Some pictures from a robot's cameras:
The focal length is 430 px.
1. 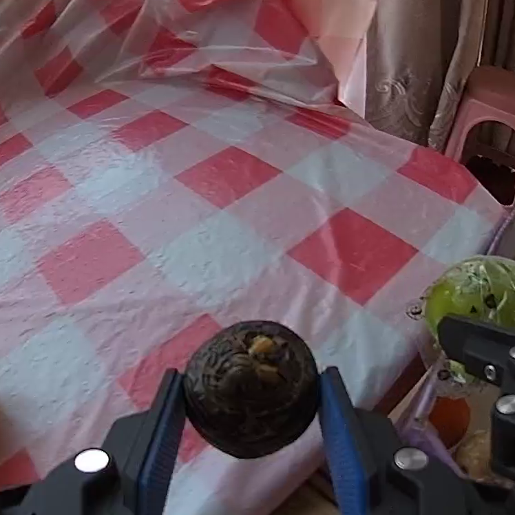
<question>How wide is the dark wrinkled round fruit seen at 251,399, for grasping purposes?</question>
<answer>3.9 cm</answer>
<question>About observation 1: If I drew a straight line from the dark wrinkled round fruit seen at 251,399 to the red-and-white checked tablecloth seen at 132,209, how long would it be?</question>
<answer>19.8 cm</answer>
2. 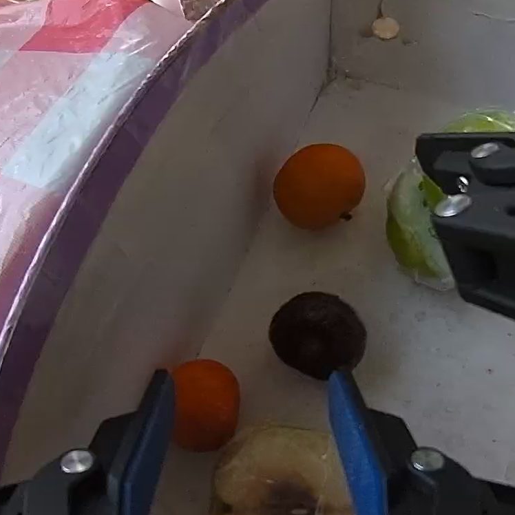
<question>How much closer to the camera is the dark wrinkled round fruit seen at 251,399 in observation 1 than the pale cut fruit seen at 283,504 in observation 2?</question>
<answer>2.7 cm</answer>
